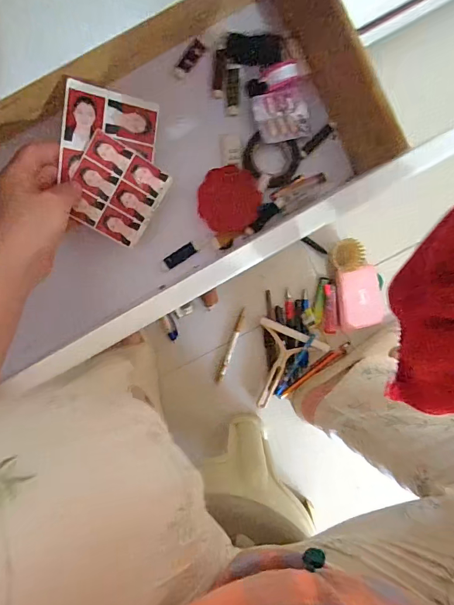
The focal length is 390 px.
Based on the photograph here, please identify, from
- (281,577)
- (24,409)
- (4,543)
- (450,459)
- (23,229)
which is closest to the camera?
(4,543)

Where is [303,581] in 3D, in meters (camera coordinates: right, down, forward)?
(0.048, 0.172, 0.242)

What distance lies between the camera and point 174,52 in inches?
16.97

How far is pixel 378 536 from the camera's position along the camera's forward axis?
361 mm

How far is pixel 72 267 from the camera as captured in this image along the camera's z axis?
0.629m

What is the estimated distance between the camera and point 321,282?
646mm

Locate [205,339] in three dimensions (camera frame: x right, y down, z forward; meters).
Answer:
(-0.037, 0.061, 0.651)

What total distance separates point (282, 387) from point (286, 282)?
178 millimetres

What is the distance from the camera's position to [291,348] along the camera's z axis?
0.653 m

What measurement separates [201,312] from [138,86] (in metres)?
0.334

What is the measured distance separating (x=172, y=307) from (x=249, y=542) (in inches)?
14.00

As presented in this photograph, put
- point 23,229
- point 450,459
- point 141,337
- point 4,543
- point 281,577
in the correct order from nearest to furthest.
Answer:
point 4,543 < point 281,577 < point 23,229 < point 450,459 < point 141,337

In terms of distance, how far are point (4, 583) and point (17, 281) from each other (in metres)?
0.213

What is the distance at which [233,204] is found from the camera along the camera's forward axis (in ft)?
1.429

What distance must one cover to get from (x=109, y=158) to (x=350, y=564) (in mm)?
444

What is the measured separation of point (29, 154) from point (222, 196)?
0.193 metres

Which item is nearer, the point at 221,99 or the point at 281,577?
the point at 281,577

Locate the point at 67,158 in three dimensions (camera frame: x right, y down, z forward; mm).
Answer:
(-154, -139, 378)

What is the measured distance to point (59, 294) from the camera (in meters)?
0.633

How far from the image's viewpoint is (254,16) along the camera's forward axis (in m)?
0.429

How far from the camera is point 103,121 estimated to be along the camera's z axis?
0.381 metres

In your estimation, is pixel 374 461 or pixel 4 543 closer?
pixel 4 543

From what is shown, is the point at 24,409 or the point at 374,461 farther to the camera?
the point at 374,461
